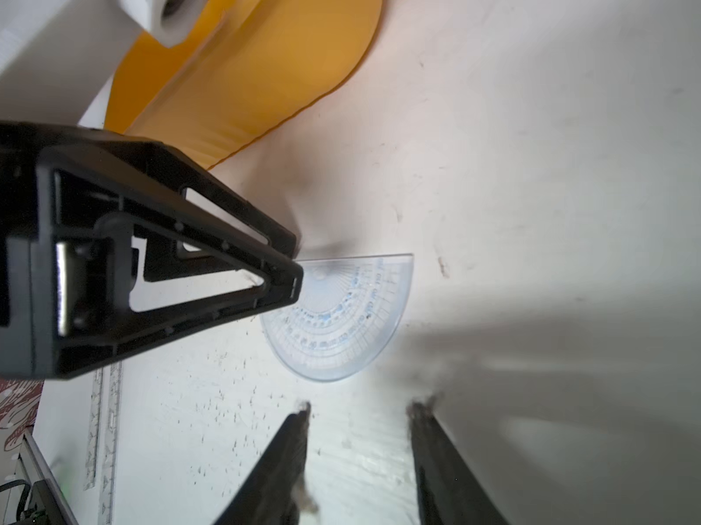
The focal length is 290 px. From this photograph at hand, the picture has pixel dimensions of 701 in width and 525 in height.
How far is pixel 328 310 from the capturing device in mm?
152

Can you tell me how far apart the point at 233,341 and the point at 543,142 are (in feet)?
0.639

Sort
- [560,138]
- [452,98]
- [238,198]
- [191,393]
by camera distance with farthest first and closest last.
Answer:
[191,393], [238,198], [452,98], [560,138]

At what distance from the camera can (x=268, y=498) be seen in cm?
6.3

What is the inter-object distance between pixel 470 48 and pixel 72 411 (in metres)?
0.551

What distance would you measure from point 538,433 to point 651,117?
0.316 ft

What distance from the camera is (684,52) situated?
0.085 m

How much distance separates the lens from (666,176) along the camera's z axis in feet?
0.271

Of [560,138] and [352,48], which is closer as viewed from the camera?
[560,138]

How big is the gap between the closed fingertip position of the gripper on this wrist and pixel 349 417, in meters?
0.042

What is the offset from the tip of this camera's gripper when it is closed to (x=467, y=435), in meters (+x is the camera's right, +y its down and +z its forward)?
(0.039, 0.007, 0.008)

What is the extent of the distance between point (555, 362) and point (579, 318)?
1.5 centimetres

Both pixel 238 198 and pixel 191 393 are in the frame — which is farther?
pixel 191 393

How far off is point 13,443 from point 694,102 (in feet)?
2.963

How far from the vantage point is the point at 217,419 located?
0.194m

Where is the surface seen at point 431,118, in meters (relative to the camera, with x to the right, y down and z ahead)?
(0.037, -0.061, 0.132)

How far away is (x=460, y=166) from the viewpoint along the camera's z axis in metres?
0.121

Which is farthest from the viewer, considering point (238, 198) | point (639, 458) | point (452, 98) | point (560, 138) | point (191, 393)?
point (191, 393)

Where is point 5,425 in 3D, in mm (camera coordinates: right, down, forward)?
(-615, 271, 539)

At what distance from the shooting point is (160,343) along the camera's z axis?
101mm

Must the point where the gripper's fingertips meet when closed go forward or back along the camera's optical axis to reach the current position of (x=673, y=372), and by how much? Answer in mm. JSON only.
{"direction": "back", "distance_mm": 19}

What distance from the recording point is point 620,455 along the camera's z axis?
0.263 feet

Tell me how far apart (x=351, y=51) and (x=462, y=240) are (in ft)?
0.361

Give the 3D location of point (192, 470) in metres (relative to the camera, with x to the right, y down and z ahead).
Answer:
(-0.105, 0.129, 0.200)

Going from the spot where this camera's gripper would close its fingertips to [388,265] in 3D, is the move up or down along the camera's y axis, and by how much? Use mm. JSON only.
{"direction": "up", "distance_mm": 49}

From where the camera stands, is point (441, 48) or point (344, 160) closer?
point (441, 48)

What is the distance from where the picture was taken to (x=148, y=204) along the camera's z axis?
87 mm
